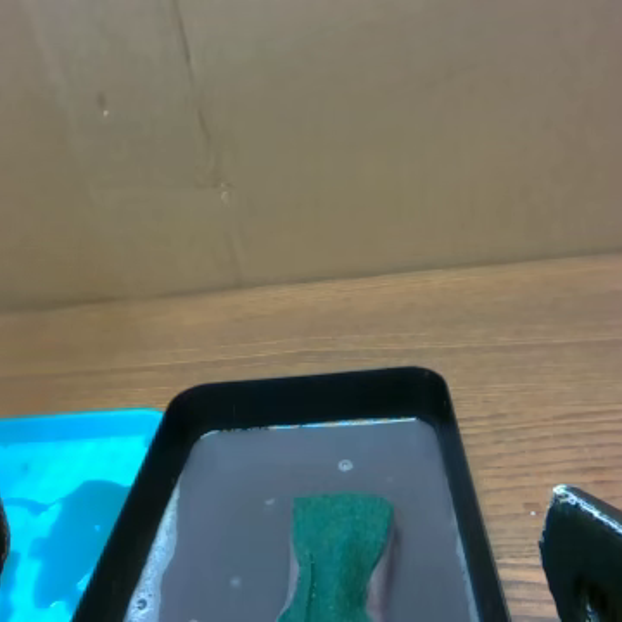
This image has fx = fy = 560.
Question: How do I reposition the tool tip sideways and up or down so it's aimed at the green sponge? Answer in millimetres. Positive means right and down.
Answer: 34, 146

Question: Along the approach axis, how far is the green sponge ahead of the jaws? Answer in millimetres.
Answer: 144

